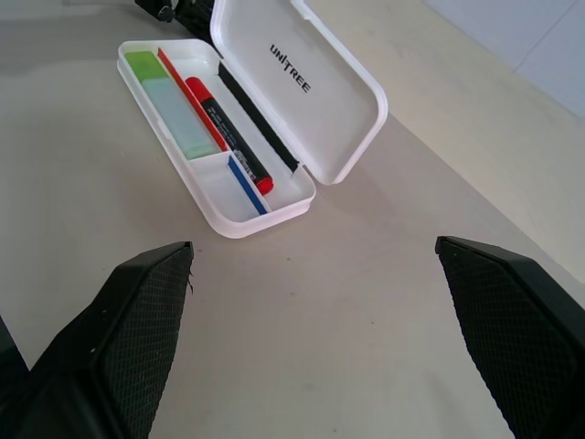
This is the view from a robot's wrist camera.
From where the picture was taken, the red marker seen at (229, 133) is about 0.290 m away.
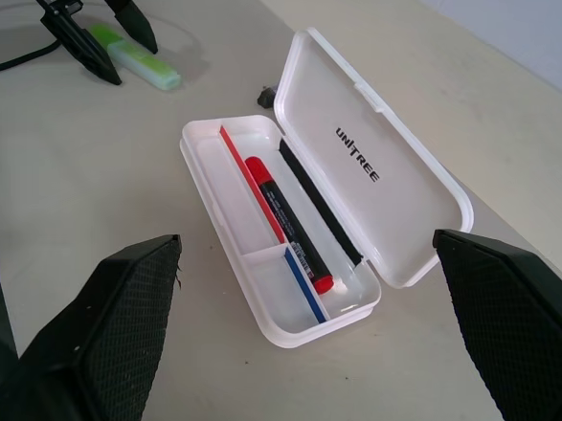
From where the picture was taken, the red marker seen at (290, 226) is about 0.279 m away.
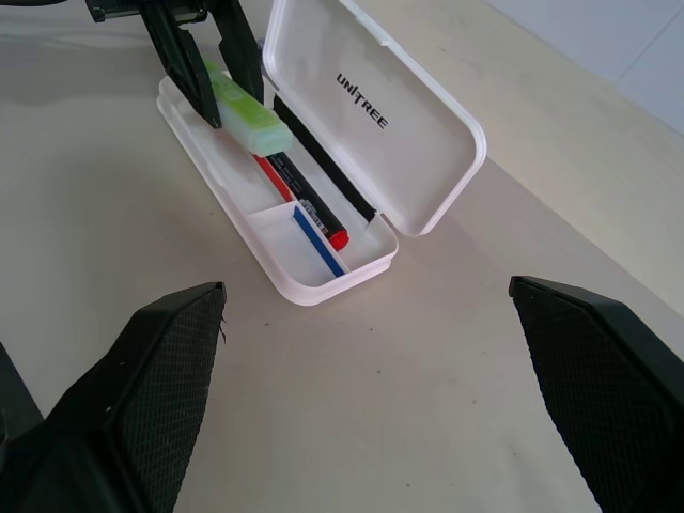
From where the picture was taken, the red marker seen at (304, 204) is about 0.276 m away.
